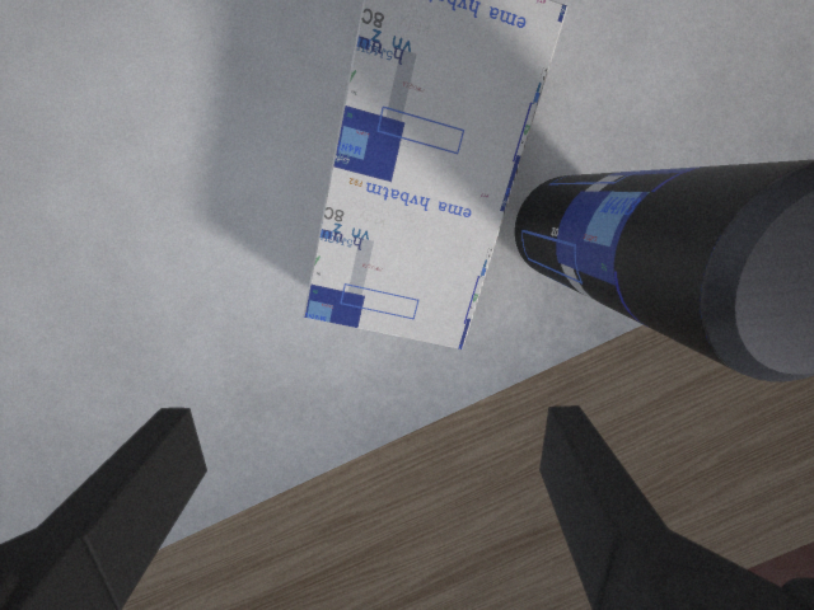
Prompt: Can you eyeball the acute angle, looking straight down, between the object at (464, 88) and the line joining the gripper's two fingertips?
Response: 75°

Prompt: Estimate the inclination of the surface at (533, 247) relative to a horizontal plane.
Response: 90°

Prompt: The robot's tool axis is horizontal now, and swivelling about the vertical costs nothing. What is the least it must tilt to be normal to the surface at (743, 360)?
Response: 45°

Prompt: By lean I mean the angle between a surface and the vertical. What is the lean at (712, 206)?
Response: 0°

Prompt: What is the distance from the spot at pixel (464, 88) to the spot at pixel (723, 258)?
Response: 0.110m

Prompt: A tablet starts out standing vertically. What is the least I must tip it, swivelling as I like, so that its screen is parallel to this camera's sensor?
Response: 73°

